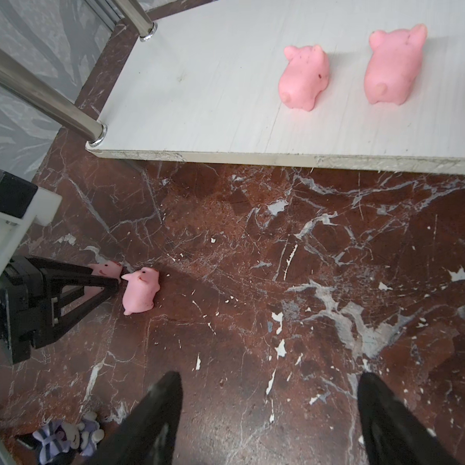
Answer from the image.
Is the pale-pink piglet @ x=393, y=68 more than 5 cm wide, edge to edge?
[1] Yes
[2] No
[2]
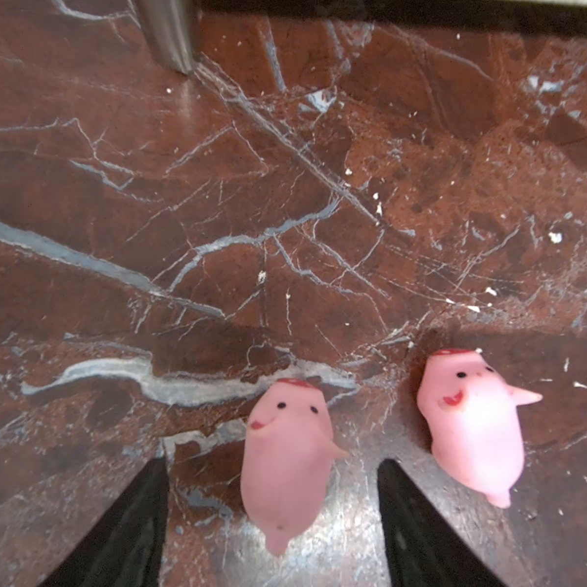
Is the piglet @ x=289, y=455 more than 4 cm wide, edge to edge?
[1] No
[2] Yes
[1]
